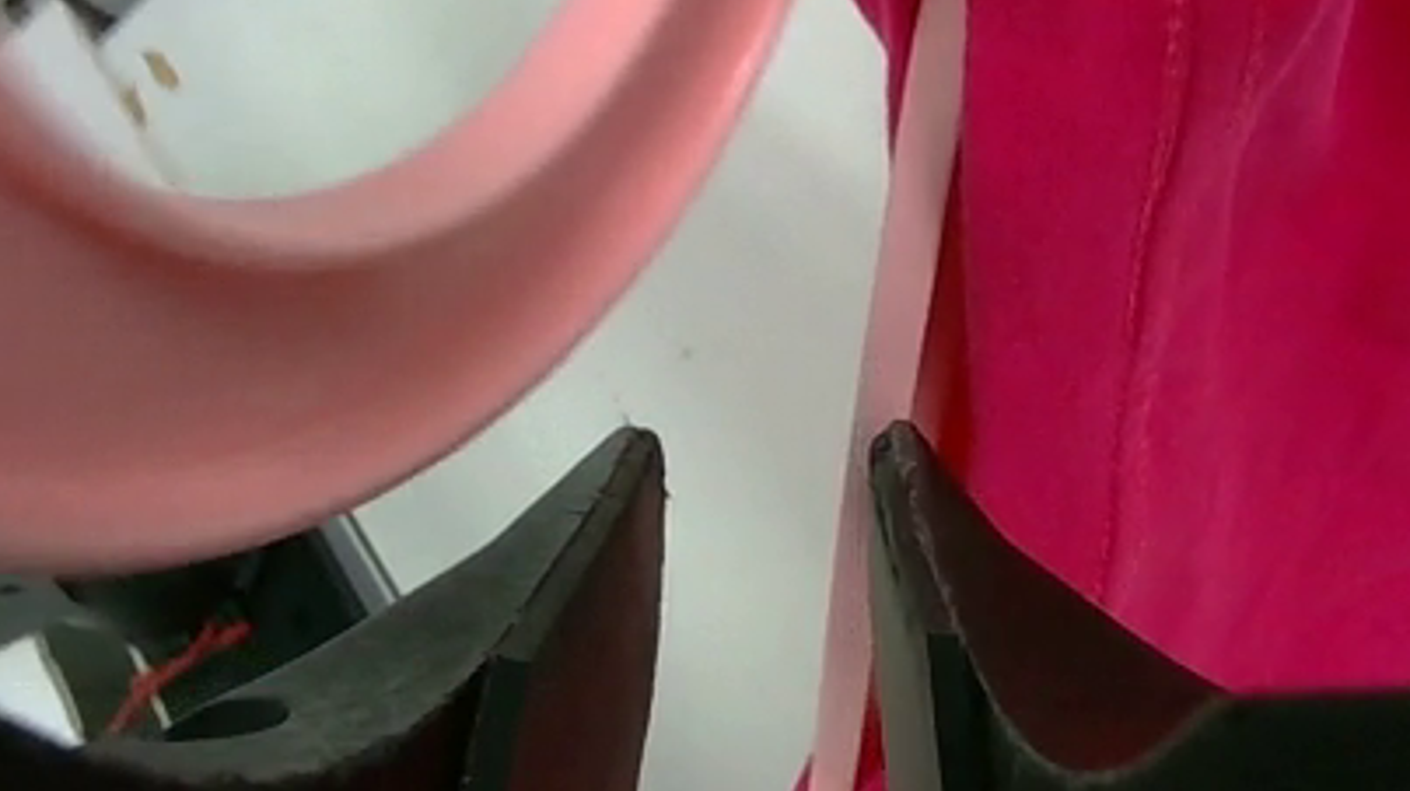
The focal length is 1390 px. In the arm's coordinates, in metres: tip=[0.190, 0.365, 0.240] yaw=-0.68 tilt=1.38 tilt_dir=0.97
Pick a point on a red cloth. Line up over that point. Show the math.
Red cloth: pixel (1408, 64)
Going straight down, the gripper lands at: (1142, 758)
Error right in the image ≈ 0.074 m
Error up in the image ≈ 0.051 m
Image right, in the arm's axes = (cos(yaw), sin(yaw)) = (cos(-0.68), sin(-0.68)) = (0.778, -0.629)
Image up, in the arm's axes = (-sin(yaw), cos(yaw)) = (0.629, 0.778)
Move = error right × image right + error up × image up = 0.074 × (0.778, -0.629) + 0.051 × (0.629, 0.778) = (0.090, -0.007) m
Target = tip + move = (0.190, 0.365) + (0.090, -0.007) = (0.280, 0.358) m
Length of the move = √(0.090² + (-0.007)²) = 0.090 m
Lined up before the move (within 0.02 m)? 0.090 ≥ 0.02, so no
